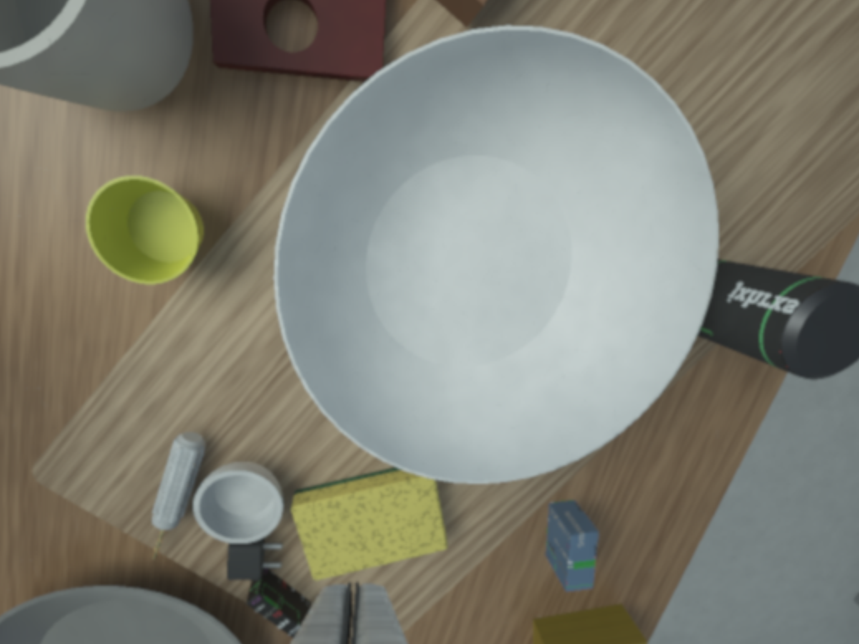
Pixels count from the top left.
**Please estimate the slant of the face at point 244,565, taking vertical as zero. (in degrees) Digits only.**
90

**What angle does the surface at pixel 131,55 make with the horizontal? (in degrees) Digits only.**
88

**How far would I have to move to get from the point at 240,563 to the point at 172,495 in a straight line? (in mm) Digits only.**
78

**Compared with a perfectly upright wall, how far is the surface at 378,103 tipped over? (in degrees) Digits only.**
24

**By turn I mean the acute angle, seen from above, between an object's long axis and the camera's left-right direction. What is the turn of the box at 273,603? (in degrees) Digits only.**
51

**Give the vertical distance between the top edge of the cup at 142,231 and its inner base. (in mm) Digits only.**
36

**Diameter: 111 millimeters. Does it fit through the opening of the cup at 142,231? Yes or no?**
No.

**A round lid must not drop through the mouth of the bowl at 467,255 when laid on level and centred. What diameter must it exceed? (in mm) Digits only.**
255

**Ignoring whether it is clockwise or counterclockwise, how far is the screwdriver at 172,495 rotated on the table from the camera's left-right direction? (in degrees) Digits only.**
67

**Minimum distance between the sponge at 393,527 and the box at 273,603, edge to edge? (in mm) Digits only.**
34

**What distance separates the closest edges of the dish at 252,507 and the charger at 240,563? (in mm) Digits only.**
9

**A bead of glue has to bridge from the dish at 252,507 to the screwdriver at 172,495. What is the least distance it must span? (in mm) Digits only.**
8

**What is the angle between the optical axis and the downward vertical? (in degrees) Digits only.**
18

